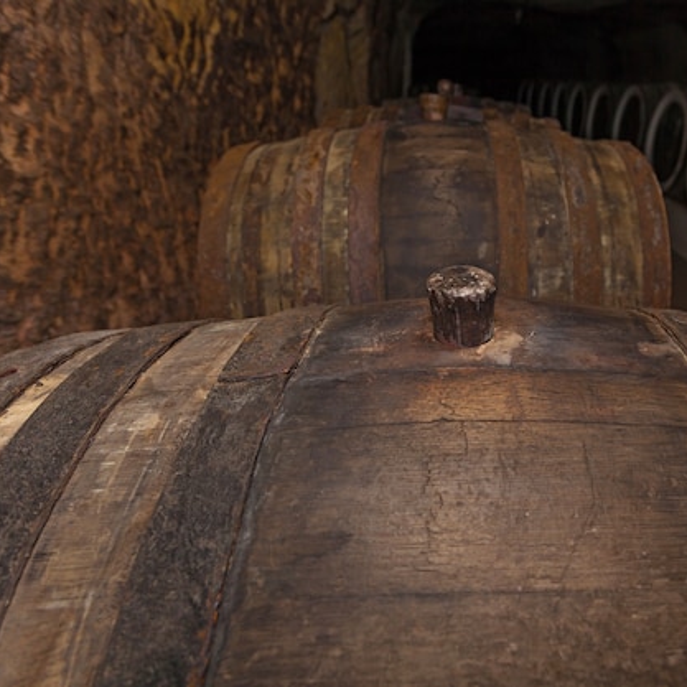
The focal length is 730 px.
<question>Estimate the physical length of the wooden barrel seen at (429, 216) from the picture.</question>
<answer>0.89 meters</answer>
